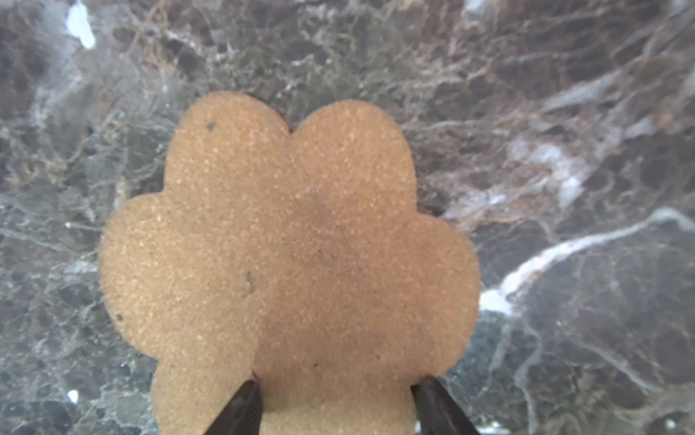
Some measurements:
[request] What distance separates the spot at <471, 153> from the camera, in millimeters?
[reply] I'd say 89 mm.
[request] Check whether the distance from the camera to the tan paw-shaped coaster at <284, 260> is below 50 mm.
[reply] no
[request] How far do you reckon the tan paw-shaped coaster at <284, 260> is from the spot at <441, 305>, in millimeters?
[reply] roughly 49 mm
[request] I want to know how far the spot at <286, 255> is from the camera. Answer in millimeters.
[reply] The camera is 87 mm from the spot at <286, 255>.
